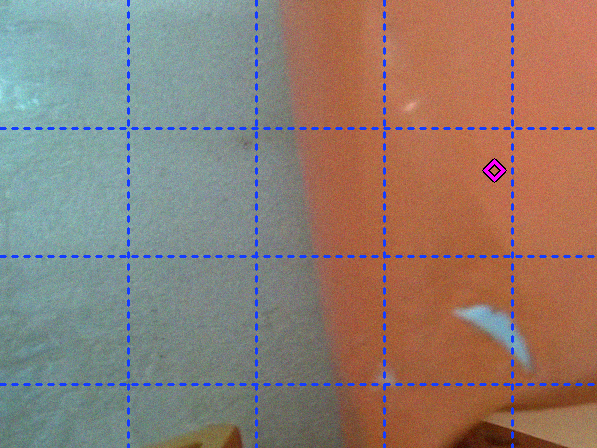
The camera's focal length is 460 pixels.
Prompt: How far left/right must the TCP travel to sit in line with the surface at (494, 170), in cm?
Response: Right 4.0 cm

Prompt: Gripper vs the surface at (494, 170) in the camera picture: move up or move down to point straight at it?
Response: Up

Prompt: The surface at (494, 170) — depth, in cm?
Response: 11.9 cm

